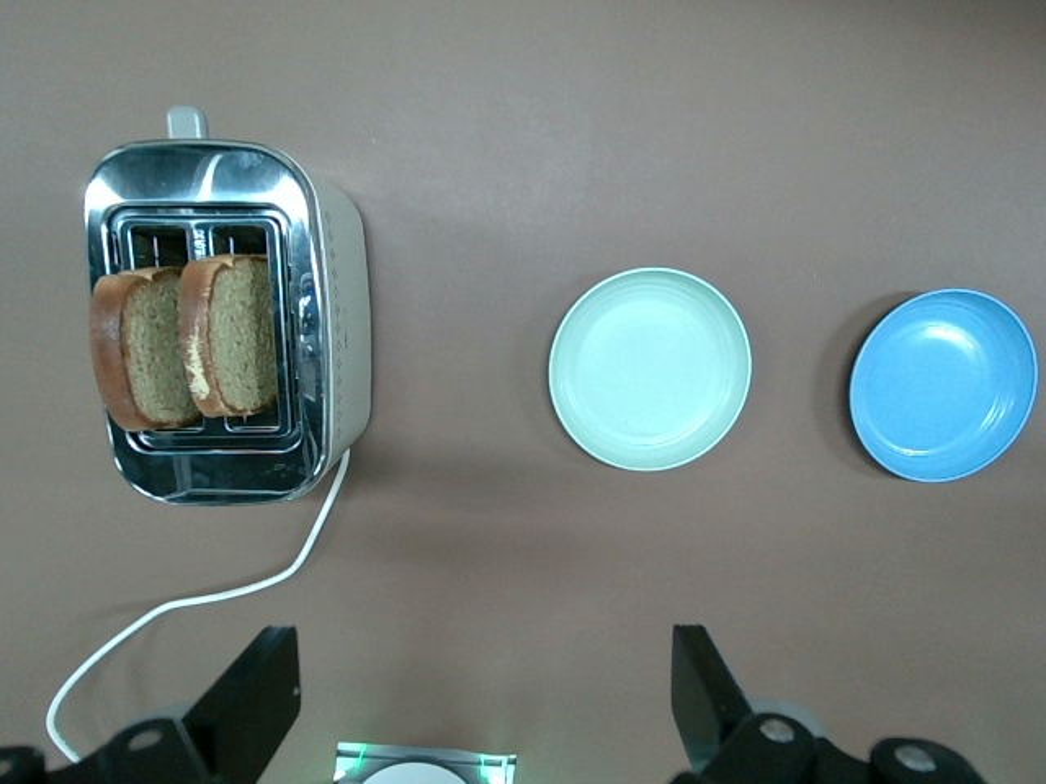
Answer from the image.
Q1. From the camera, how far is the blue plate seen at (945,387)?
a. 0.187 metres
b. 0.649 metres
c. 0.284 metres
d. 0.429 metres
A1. b

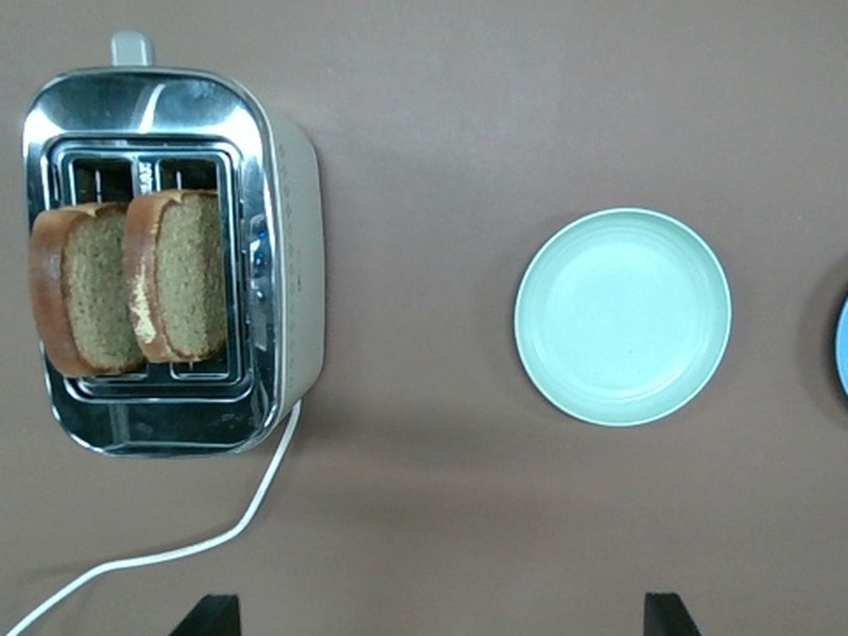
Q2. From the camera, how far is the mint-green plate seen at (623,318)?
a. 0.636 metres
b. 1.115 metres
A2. a

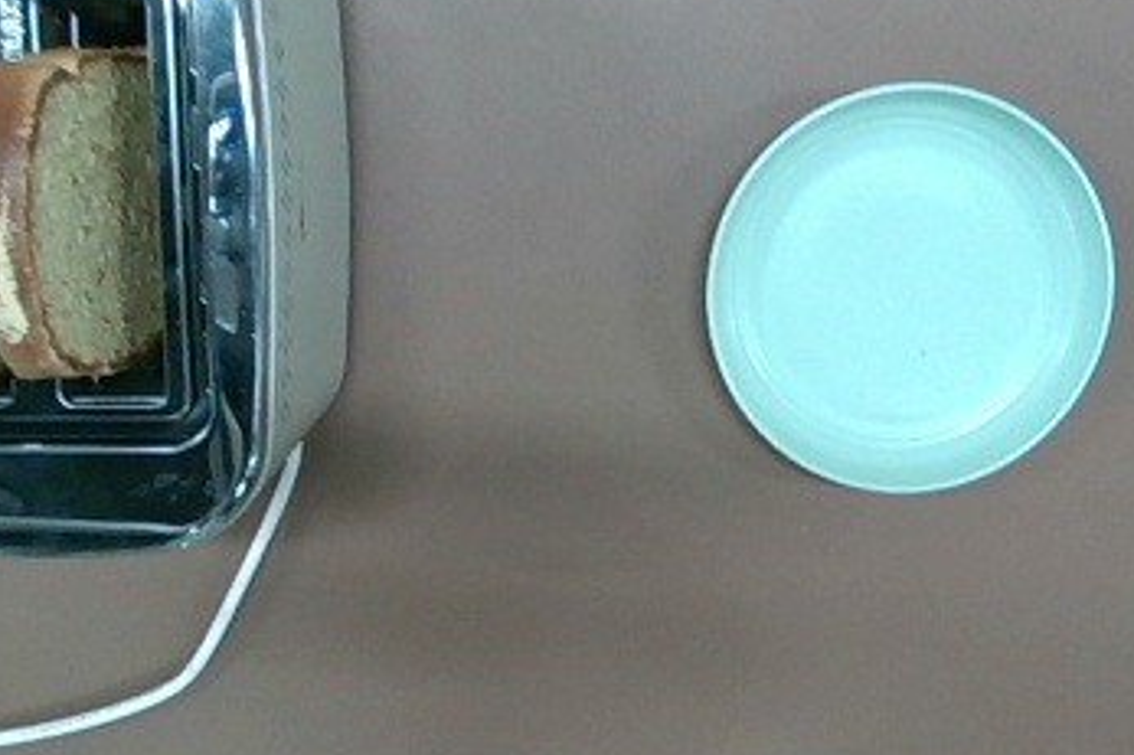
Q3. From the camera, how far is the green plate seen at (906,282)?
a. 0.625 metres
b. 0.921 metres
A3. a

